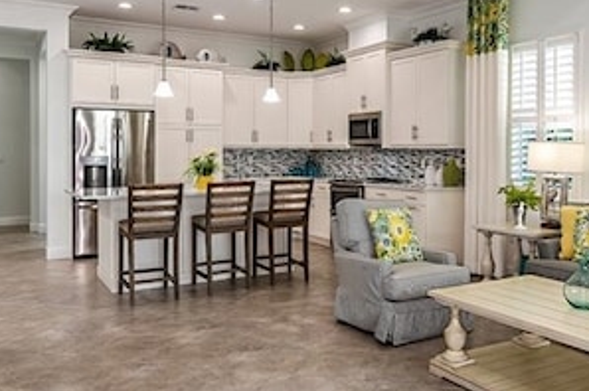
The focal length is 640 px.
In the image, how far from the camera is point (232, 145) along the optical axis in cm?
869

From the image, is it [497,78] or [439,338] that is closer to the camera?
[439,338]

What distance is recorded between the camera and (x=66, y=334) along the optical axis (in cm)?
472

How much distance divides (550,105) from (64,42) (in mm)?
5529

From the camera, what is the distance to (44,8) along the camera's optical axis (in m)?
7.54

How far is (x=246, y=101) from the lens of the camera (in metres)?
8.78

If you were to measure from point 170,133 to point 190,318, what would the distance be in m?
3.62

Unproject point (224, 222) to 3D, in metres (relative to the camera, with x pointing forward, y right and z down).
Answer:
(5.90, -0.60, 0.23)

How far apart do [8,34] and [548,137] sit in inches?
292

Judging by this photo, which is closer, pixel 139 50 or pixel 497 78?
pixel 497 78

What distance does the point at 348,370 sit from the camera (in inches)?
150

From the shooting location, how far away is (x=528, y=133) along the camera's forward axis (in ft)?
18.8

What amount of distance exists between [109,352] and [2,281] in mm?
2748

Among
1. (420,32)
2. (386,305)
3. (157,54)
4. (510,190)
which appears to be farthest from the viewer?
(157,54)

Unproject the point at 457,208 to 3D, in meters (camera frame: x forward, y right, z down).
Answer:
(6.57, 1.74, 0.13)

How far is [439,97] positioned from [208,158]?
96.7 inches

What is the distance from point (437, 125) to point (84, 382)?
4.25 meters

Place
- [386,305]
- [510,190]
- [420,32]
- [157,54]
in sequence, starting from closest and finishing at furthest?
[386,305]
[510,190]
[420,32]
[157,54]

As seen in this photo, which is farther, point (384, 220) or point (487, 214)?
point (487, 214)

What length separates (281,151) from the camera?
9468 mm

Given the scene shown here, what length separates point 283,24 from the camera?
827 centimetres

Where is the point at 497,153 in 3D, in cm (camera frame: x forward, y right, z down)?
(587, 195, -41)

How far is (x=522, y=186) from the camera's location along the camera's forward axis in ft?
18.9
